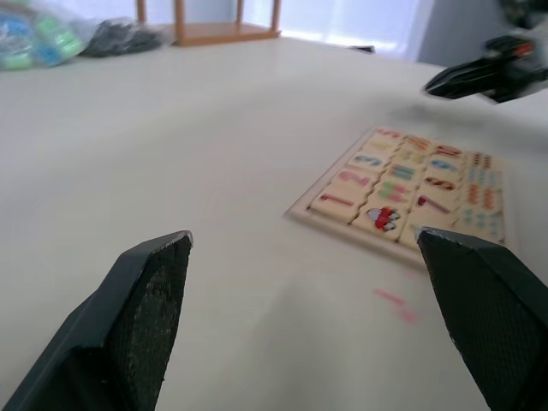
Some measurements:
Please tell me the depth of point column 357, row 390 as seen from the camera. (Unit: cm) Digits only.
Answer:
12.5
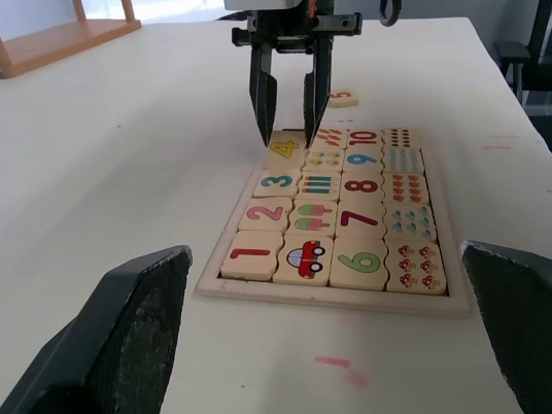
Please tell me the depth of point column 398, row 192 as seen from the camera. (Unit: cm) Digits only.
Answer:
26.1
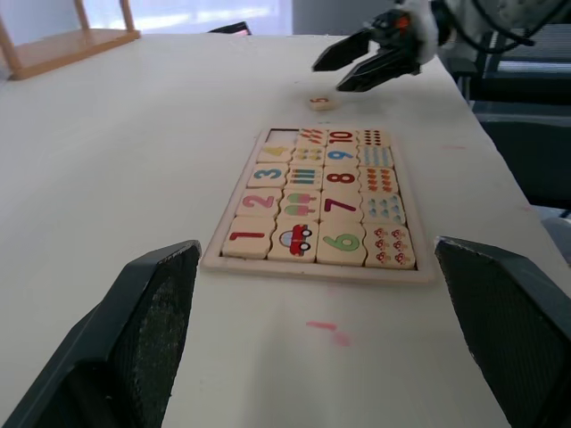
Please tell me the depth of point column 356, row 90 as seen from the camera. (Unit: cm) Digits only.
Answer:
39.6
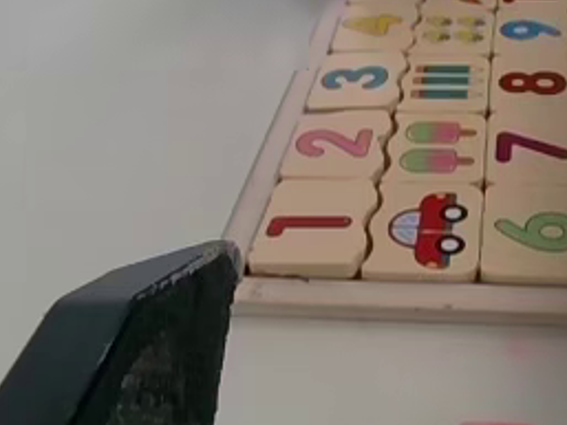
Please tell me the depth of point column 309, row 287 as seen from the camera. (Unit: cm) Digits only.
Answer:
21.1
